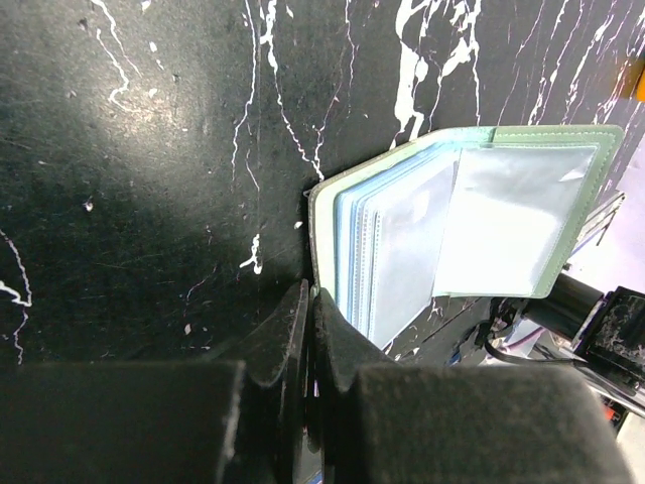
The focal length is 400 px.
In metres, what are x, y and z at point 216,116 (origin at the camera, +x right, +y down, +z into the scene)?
(-0.025, -0.032, 0.100)

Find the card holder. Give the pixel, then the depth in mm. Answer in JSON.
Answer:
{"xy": [464, 222], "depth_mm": 191}

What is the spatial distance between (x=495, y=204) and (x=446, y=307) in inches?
4.75

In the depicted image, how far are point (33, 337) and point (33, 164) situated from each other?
43 mm

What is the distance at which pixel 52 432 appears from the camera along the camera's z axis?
0.030 meters

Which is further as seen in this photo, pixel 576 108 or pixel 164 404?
pixel 576 108

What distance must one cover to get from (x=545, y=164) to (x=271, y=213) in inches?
4.94

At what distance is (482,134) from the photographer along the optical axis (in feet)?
0.546

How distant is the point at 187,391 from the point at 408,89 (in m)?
0.140

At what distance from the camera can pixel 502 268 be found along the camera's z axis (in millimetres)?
212

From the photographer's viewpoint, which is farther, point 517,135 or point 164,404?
point 517,135

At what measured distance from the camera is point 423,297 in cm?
21.4

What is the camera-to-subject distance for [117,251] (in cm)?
9.8

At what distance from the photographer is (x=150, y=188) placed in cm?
9.7

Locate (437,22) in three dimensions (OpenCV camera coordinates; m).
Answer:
(0.044, -0.079, 0.140)

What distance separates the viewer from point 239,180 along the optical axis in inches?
4.47

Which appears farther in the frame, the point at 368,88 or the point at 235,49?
the point at 368,88

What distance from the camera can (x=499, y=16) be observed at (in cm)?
16.4
